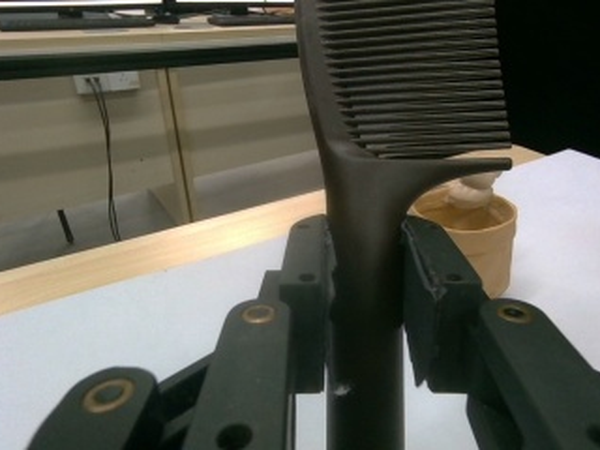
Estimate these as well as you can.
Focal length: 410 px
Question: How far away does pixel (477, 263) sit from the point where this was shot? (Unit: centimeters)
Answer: 27.0 centimeters

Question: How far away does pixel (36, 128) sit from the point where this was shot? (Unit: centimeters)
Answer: 119.1 centimeters

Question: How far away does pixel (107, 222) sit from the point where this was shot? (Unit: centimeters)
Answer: 170.9 centimeters

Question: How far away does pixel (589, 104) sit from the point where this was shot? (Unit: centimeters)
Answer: 103.7 centimeters

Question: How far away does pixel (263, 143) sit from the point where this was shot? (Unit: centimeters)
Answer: 160.7 centimeters

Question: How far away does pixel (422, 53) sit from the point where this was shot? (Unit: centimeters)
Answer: 9.0 centimeters

